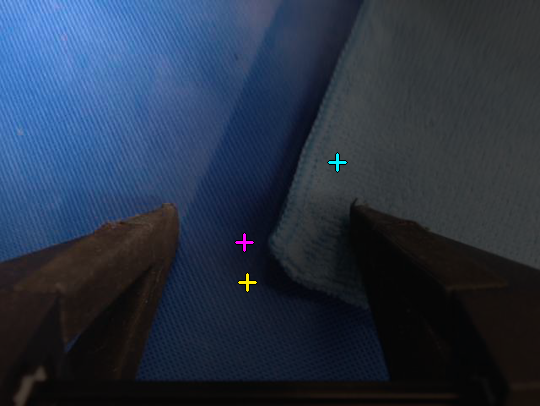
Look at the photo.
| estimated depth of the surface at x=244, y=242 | 17 cm. |
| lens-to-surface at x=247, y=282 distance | 16 cm. |
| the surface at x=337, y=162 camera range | 17 cm. |
